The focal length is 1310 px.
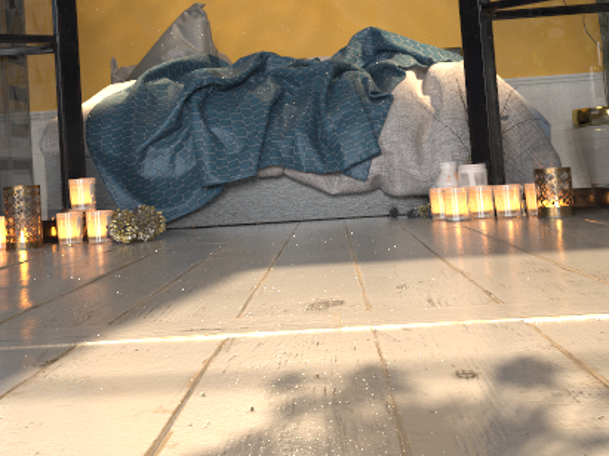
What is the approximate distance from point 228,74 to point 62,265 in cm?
215

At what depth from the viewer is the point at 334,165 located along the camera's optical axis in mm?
4599

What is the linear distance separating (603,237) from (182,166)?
7.09 feet

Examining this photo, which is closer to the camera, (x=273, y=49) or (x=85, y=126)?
(x=85, y=126)

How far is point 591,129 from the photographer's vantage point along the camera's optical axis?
3.93m

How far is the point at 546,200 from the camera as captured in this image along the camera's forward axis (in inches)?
153

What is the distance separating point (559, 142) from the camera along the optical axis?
13.2 ft

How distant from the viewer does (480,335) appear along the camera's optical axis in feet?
4.29

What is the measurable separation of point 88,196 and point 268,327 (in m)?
2.51

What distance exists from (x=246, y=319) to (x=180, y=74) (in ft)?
11.8

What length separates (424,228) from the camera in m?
3.64

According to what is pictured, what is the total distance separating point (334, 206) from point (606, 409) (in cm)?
386

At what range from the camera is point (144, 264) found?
2.78 meters

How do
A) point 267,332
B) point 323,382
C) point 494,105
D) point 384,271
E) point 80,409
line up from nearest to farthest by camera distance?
1. point 80,409
2. point 323,382
3. point 267,332
4. point 384,271
5. point 494,105

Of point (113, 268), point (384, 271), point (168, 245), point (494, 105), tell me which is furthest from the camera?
point (494, 105)

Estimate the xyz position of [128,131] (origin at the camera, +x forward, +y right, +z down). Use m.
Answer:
(4.65, -0.63, -0.34)

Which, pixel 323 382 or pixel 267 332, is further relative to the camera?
pixel 267 332

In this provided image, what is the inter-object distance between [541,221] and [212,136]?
1413 mm

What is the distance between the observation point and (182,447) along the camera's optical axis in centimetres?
84

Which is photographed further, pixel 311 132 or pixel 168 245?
pixel 311 132

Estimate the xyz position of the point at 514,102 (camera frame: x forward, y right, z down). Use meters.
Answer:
(4.13, 0.65, -0.39)

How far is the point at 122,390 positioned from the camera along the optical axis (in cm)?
109

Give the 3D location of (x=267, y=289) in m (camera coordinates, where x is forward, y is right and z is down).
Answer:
(1.97, -0.06, 0.09)
